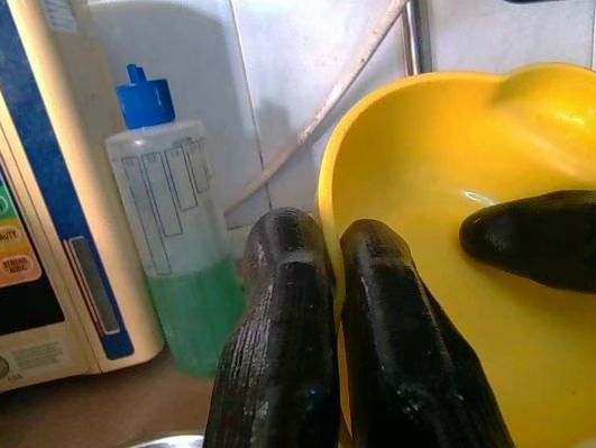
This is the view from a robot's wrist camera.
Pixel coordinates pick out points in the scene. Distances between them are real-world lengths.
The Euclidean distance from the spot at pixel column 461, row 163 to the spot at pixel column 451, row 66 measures 35.4 cm.
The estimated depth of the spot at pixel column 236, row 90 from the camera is 43.9 cm.
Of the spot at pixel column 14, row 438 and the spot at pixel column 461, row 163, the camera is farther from the spot at pixel column 14, row 438.
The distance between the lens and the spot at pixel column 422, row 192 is 16.2 cm.
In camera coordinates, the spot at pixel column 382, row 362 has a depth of 6.2 cm.
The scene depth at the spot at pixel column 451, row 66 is 47.2 cm.
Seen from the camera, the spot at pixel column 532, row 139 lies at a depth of 16.1 cm.
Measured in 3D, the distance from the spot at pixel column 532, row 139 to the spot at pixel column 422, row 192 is 4.4 cm.
